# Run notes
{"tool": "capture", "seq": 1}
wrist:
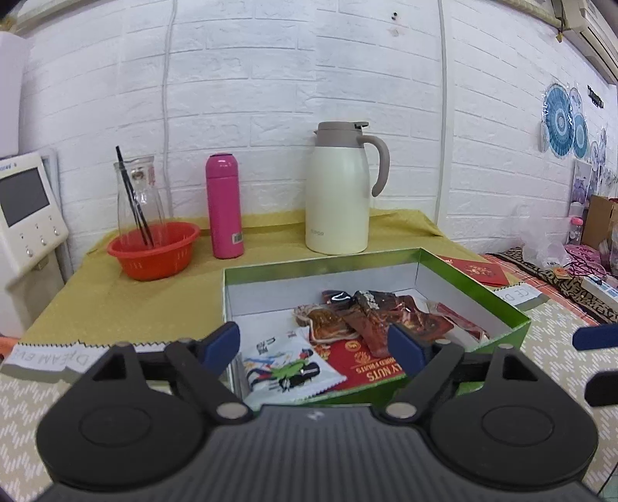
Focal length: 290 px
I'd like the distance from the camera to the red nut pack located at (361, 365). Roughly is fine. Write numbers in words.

twenty-four centimetres

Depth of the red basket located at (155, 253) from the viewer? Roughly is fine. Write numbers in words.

forty centimetres

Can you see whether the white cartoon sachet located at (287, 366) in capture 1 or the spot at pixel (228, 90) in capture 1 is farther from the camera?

the spot at pixel (228, 90) in capture 1

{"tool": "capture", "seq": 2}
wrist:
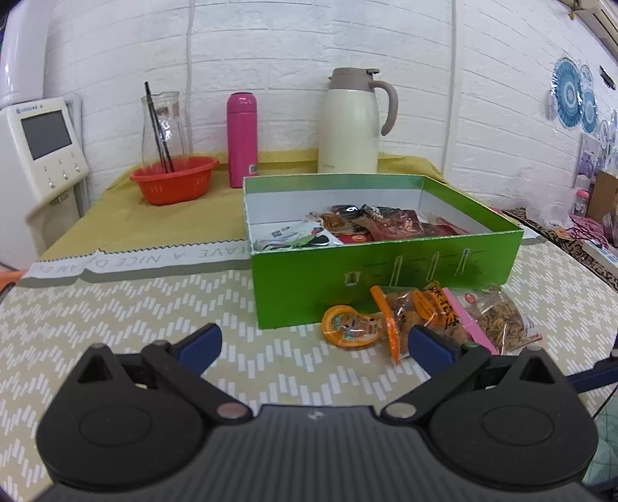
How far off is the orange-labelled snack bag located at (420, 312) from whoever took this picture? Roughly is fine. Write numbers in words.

nineteen centimetres

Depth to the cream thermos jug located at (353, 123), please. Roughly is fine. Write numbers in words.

fifty-three centimetres

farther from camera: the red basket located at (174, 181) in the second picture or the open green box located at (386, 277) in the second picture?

the red basket

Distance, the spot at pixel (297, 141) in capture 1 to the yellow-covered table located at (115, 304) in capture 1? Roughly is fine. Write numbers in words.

forty-eight centimetres

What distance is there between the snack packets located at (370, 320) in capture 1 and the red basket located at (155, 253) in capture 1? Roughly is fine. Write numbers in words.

thirty-four centimetres

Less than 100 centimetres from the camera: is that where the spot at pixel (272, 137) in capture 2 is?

yes

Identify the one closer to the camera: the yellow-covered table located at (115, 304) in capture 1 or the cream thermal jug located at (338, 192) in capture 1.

the yellow-covered table

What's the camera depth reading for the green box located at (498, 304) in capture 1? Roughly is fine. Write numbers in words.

twenty-seven centimetres

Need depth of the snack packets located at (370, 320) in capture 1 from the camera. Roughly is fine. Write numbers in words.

twenty-nine centimetres

